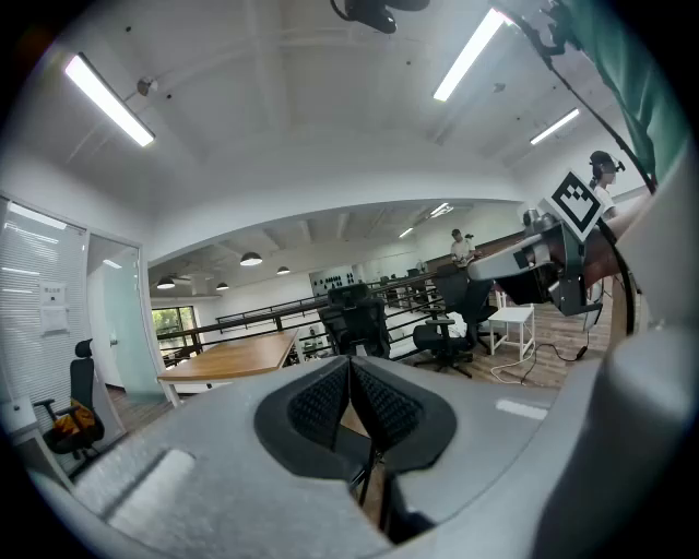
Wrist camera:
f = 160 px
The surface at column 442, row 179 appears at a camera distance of 252cm.
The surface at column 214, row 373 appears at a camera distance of 77cm.
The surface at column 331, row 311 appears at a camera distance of 127cm.
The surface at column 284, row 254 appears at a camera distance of 651cm.
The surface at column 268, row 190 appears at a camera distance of 205cm.
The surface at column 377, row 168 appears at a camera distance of 231cm.
